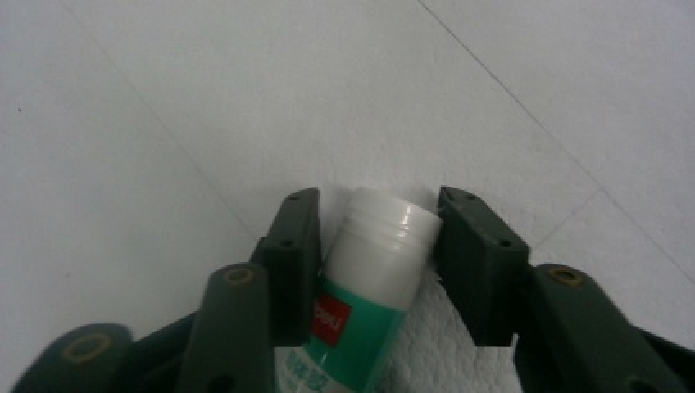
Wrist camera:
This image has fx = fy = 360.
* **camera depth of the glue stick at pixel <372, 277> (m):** 0.086
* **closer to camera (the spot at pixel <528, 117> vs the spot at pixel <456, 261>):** spot at pixel <456, 261>
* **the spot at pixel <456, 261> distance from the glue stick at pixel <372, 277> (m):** 0.020
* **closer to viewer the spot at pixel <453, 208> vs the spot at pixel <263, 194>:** spot at pixel <453, 208>
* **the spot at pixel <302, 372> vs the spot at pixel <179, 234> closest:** spot at pixel <302, 372>
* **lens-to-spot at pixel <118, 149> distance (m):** 0.118
